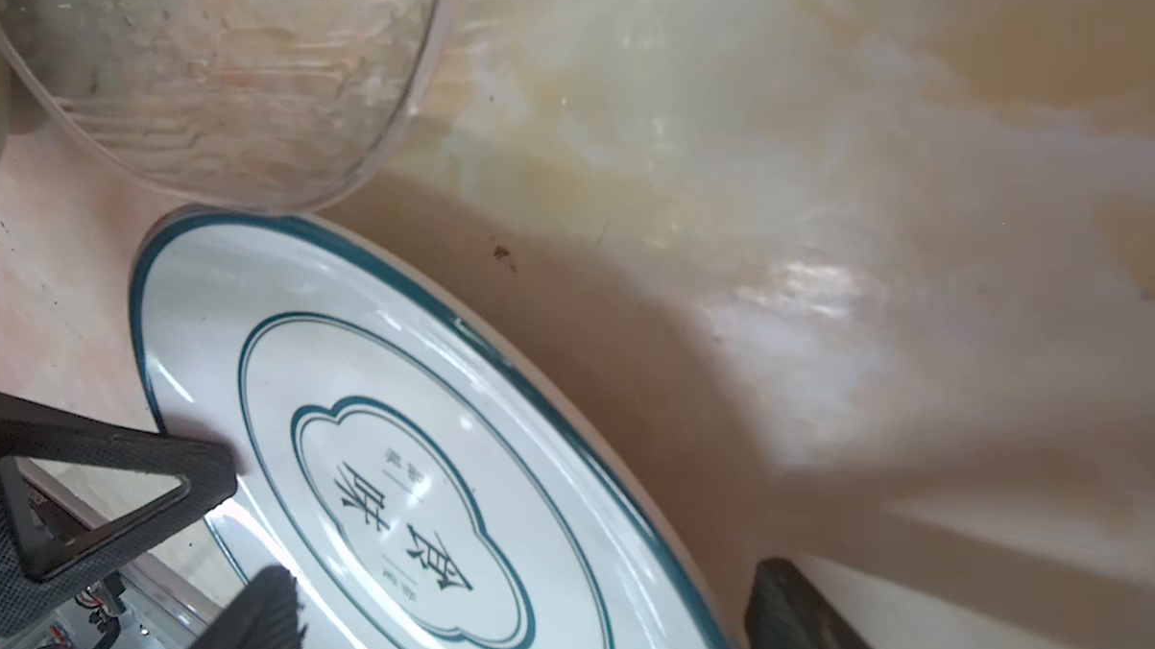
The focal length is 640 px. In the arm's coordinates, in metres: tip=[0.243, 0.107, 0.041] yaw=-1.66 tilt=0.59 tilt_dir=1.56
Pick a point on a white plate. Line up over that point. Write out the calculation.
White plate: pixel (514, 637)
Going straight down, the gripper lands at: (581, 495)
Error right in the picture ≈ -0.017 m
Error up in the picture ≈ -0.062 m
Picture right, in the arm's axes = (cos(yaw), sin(yaw)) = (cos(-1.66), sin(-1.66)) = (-0.089, -0.996)
Picture up, in the arm's axes = (-sin(yaw), cos(yaw)) = (0.996, -0.089)
Move = error right · picture right + error up · picture up = -0.017 · (-0.089, -0.996) + (-0.062) · (0.996, -0.089) = (-0.060, 0.022) m
New position = tip + move = (0.243, 0.107) + (-0.060, 0.022) = (0.183, 0.129) m
Length of the move = √((-0.060)² + 0.022²) = 0.064 m
Lined up before the move (within 0.02 m)? 0.064 ≥ 0.02, so no
